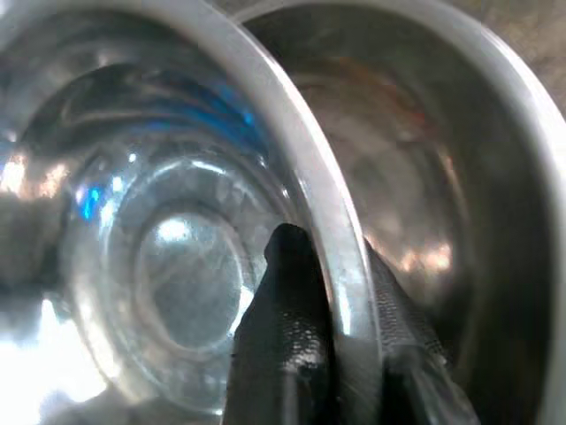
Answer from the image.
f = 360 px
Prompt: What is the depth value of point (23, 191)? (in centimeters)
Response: 11.2 centimeters

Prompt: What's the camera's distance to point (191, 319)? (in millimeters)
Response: 115 millimeters

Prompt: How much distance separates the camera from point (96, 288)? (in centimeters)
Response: 12.4 centimeters

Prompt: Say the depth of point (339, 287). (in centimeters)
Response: 5.3 centimeters

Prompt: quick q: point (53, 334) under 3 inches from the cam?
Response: no

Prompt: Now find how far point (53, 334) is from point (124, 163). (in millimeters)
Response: 61 millimeters

